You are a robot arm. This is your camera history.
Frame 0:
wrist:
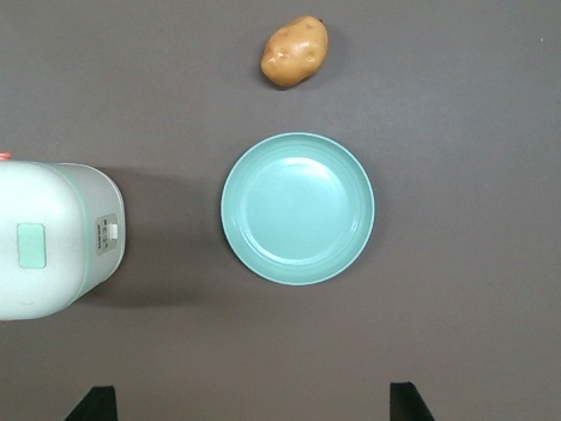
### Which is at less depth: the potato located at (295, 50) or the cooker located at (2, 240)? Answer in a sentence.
Out of the potato located at (295, 50) and the cooker located at (2, 240), closest to the camera is the cooker.

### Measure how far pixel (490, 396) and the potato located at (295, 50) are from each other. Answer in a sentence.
The estimated distance from the potato located at (295, 50) to pixel (490, 396) is 53.8 cm.

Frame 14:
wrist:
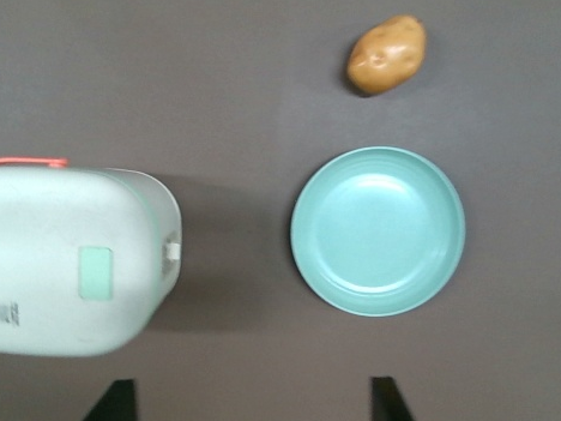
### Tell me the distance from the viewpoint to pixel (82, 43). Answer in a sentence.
Seen from the camera, pixel (82, 43) lies at a depth of 53.2 cm.

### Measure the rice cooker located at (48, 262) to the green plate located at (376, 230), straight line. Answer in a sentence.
A string stretched from the rice cooker located at (48, 262) to the green plate located at (376, 230) would measure 34.7 cm.

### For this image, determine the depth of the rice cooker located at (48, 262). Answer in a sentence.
The rice cooker located at (48, 262) has a depth from the camera of 37.2 cm.

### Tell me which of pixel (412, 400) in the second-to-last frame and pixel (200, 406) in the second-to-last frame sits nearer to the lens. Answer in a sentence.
Between pixel (412, 400) in the second-to-last frame and pixel (200, 406) in the second-to-last frame, the one that comes first in depth is pixel (412, 400) in the second-to-last frame.

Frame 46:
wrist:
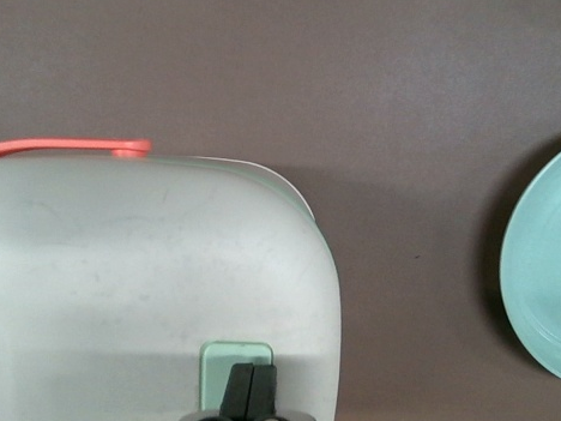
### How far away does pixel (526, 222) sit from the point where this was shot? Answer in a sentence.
Relative to the camera, pixel (526, 222) sits at a depth of 31.9 cm.

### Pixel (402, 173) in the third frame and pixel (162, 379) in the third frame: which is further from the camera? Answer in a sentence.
Of the two, pixel (402, 173) in the third frame and pixel (162, 379) in the third frame, the farther is pixel (402, 173) in the third frame.

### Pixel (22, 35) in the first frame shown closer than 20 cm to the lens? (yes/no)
No

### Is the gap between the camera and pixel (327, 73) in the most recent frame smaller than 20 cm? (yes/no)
No

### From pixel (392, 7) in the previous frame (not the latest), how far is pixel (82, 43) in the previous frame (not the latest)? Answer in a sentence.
Pixel (392, 7) in the previous frame (not the latest) and pixel (82, 43) in the previous frame (not the latest) are 35.7 cm apart.

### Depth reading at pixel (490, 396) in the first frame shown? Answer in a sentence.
Pixel (490, 396) in the first frame shown is at a depth of 63.8 cm.

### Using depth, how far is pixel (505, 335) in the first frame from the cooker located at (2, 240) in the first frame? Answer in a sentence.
The Euclidean distance from pixel (505, 335) in the first frame to the cooker located at (2, 240) in the first frame measures 62.5 cm.

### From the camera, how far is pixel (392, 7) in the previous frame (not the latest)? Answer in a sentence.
Pixel (392, 7) in the previous frame (not the latest) sits 52.6 cm from the camera.

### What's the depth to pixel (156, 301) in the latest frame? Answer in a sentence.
The z-distance from the camera to pixel (156, 301) in the latest frame is 15.9 cm.

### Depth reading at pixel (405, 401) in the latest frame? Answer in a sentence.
In camera coordinates, pixel (405, 401) in the latest frame has a depth of 35.5 cm.

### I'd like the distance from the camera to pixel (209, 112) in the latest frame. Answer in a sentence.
Pixel (209, 112) in the latest frame appears at a camera distance of 32.9 cm.

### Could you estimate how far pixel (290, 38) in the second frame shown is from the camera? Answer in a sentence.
From where the picture was taken, pixel (290, 38) in the second frame shown is about 53.0 cm away.

